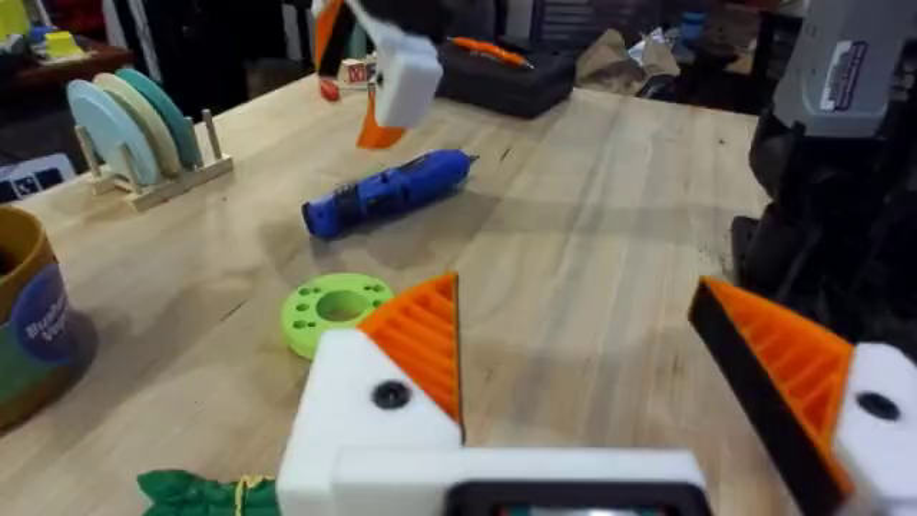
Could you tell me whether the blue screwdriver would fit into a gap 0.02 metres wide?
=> no
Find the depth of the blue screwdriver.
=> 0.525 metres
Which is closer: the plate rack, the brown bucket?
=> the brown bucket
